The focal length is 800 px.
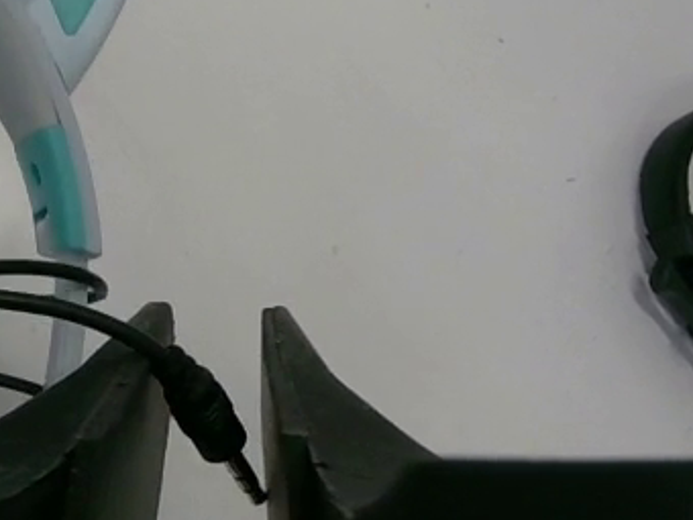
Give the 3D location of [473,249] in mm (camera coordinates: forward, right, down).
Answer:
(441, 67, -6)

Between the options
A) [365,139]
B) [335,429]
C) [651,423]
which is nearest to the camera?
[335,429]

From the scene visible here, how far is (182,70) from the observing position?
0.378 m

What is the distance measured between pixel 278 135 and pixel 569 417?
21.9 cm

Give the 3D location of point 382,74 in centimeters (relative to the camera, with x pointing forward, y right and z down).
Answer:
(43.2, 1.8, -10.0)

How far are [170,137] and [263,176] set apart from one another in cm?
5.0

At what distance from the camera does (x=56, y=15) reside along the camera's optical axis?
138 mm

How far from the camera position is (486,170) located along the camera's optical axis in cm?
45.4

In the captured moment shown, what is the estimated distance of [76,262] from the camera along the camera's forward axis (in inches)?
5.35

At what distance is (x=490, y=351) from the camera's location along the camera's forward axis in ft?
1.429

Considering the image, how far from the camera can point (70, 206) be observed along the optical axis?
0.134m

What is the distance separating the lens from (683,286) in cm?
46.7

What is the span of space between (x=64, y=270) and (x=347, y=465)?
7.6 cm

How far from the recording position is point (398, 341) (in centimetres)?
41.1

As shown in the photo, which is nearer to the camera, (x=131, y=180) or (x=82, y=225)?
(x=82, y=225)

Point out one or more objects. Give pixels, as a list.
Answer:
- plug [212, 425]

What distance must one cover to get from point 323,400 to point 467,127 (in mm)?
367

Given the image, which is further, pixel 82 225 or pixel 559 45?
pixel 559 45
